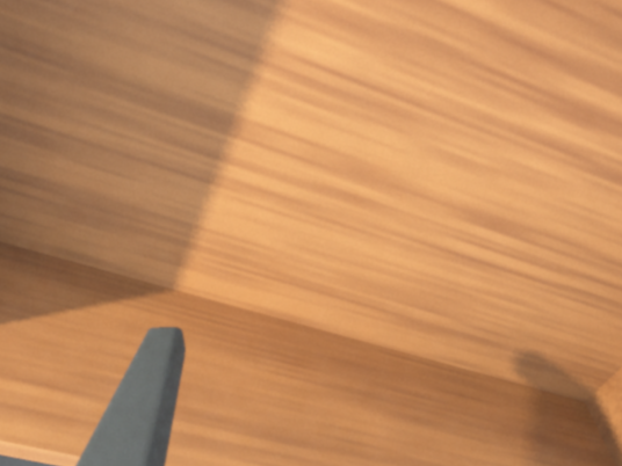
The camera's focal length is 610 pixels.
tool tip to point (x=354, y=7), distance please
[cm]
Answer:
9.2 cm
Does the bin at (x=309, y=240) lie on the left-hand or right-hand side of the gripper?
Answer:
Left
How far ahead of the fingertips is the bin, measured along the gripper's pointing direction? [cm]
Answer:
8.2 cm
Exercise: find the lateral displacement from the fingertips to point (x=609, y=79). [cm]
Answer:
Right: 6.4 cm
If the hand keeps moving straight where it points, how far until the fingertips are level with point (x=370, y=278)? [cm]
Answer:
8.2 cm
would 5 cm of forward travel leave the gripper short of point (x=609, y=79)
Answer yes or no.
Answer:
Yes
